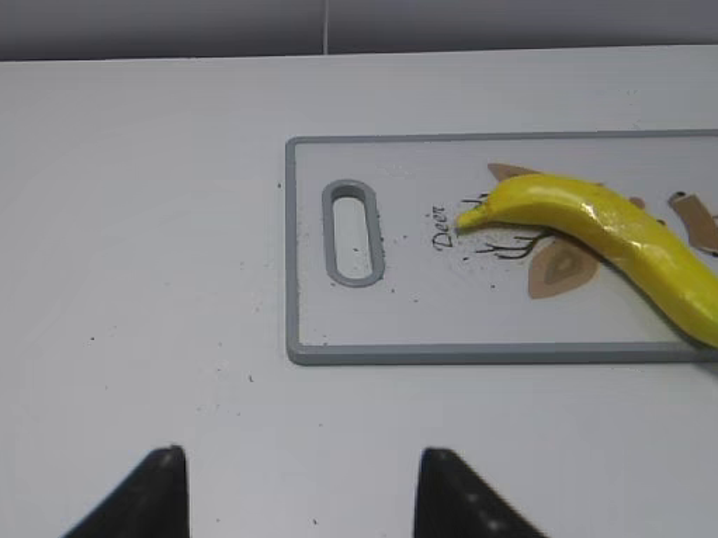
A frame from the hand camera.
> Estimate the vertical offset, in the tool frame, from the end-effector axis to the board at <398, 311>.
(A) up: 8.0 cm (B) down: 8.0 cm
B
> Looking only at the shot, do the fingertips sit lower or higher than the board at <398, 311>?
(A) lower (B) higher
A
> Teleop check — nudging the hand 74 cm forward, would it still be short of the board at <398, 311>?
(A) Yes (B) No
B
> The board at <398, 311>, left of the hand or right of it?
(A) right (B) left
A
